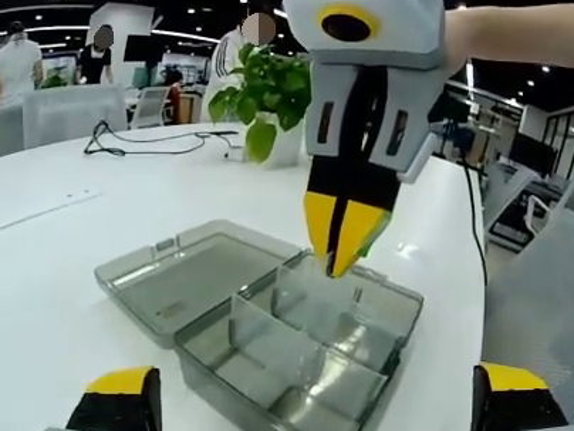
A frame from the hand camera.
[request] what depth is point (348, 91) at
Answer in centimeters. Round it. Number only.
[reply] 16
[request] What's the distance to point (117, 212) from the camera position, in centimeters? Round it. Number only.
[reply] 39
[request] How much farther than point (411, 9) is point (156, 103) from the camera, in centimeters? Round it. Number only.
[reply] 251
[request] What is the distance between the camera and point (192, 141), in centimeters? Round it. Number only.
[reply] 88
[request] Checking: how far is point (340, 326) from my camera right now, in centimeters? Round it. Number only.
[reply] 25
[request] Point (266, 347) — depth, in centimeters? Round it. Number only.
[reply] 21
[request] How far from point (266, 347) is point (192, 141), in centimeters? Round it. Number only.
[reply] 80
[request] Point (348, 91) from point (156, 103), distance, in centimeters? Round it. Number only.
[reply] 296
